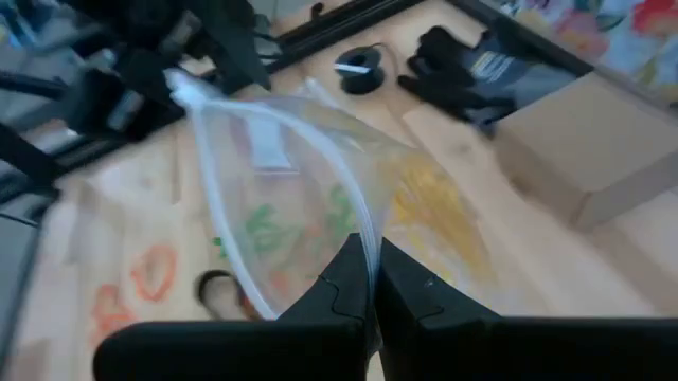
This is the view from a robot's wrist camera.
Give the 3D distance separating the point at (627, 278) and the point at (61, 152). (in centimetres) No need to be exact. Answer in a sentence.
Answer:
The point at (61, 152) lies at a distance from the point at (627, 278) of about 79 centimetres.
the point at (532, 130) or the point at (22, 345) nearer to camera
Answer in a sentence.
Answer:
The point at (532, 130) and the point at (22, 345) differ in depth, and the closer of them is the point at (532, 130).
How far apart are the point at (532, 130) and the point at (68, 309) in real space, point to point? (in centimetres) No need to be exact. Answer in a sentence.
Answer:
The vector from the point at (532, 130) to the point at (68, 309) has a length of 54 centimetres.
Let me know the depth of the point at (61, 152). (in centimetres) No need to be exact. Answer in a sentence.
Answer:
The point at (61, 152) lies at roughly 59 centimetres from the camera.
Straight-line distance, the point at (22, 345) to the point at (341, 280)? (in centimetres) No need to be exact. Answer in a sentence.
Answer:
The distance separating the point at (22, 345) and the point at (341, 280) is roughly 51 centimetres.
